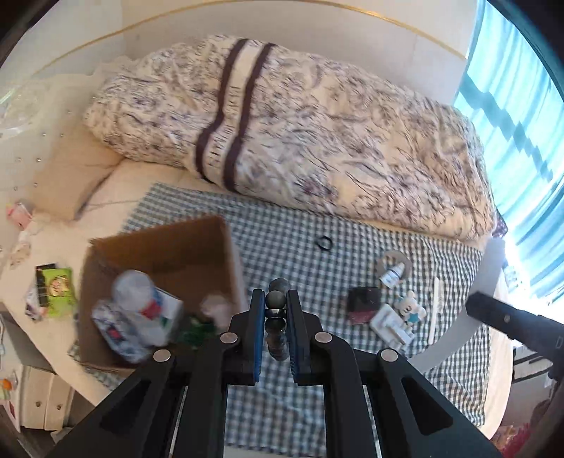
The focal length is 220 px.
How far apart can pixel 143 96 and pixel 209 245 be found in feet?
1.87

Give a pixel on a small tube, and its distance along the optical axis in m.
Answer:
(392, 274), 0.402 m

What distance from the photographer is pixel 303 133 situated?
55.3cm

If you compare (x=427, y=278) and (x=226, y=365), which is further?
(x=427, y=278)

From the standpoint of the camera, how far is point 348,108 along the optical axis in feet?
1.79

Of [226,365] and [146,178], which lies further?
[146,178]

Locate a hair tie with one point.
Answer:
[324, 243]

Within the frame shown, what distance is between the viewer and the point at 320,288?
419 millimetres

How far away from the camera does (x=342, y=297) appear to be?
1.342ft

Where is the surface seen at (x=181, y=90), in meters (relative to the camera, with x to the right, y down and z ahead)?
(-0.311, -0.502, 0.546)

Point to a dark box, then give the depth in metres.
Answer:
(362,299), 0.366 metres

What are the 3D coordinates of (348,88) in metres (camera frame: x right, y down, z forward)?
(0.234, -0.485, 0.533)

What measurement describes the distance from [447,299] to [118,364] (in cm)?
70.3

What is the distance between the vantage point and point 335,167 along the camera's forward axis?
492mm

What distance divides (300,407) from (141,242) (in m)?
0.39

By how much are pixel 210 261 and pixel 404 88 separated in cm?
81.9

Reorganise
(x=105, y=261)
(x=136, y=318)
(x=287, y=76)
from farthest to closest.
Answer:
1. (x=287, y=76)
2. (x=105, y=261)
3. (x=136, y=318)

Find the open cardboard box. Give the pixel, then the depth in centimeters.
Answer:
(166, 254), 36.3 centimeters

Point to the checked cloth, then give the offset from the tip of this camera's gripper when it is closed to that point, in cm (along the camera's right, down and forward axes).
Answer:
(282, 247), offset (1.7, -2.3, 33.5)

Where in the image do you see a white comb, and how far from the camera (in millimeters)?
(434, 307), 387 millimeters

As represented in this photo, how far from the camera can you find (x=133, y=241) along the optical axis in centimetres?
31.2

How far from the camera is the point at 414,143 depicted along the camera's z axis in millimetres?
509

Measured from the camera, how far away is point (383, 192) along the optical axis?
1.511ft
